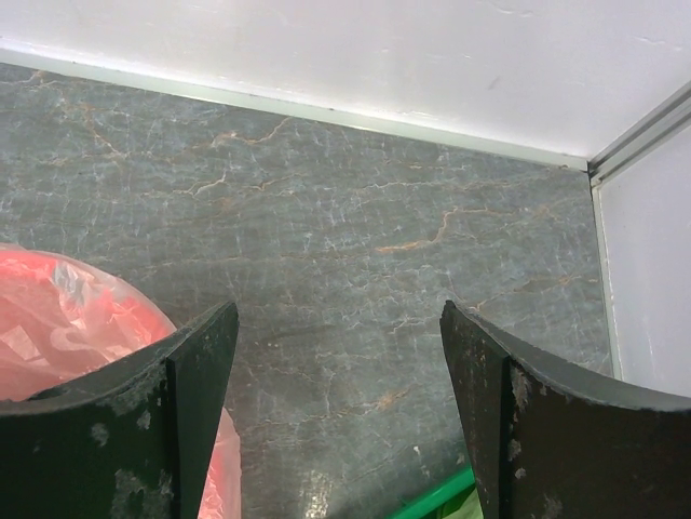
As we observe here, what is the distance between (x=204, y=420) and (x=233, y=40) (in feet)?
1.581

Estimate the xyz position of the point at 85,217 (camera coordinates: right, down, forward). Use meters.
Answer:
(-0.281, -0.046, 0.456)

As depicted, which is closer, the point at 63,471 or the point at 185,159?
the point at 63,471

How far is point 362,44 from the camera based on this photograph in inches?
18.64

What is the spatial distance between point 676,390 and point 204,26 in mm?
665

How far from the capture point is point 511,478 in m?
0.091

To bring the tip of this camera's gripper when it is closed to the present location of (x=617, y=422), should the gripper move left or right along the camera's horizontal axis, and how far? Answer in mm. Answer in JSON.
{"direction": "right", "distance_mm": 39}

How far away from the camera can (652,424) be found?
50 millimetres

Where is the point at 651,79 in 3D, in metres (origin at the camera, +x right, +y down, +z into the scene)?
(0.351, -0.206, 0.476)

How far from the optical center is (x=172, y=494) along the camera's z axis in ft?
0.306

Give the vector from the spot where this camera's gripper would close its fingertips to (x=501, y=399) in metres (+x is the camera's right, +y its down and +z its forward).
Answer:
(0.038, 0.014, -0.053)

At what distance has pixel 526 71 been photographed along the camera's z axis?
1.587ft

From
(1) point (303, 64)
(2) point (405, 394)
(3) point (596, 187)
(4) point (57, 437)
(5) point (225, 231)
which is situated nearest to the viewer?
(4) point (57, 437)

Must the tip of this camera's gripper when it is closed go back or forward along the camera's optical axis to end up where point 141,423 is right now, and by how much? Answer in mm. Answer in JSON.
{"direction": "back", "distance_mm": 70}

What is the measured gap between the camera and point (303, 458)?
0.409 metres

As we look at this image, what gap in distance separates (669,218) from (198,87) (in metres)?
0.602

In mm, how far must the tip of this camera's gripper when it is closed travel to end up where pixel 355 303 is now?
322

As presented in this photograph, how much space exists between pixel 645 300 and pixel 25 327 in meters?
0.631

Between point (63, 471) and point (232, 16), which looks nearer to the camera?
point (63, 471)

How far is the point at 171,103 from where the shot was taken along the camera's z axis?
521mm

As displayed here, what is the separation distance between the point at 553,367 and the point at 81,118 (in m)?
0.573

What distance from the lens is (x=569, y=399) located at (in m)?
0.068

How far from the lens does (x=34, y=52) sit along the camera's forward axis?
0.516 meters

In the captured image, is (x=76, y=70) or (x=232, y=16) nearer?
(x=232, y=16)

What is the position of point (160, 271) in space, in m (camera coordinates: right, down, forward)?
(-0.196, 0.013, 0.449)

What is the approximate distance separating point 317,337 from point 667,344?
402mm

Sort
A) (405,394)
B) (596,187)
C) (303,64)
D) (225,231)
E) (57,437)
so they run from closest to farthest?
(57,437) → (405,394) → (225,231) → (303,64) → (596,187)
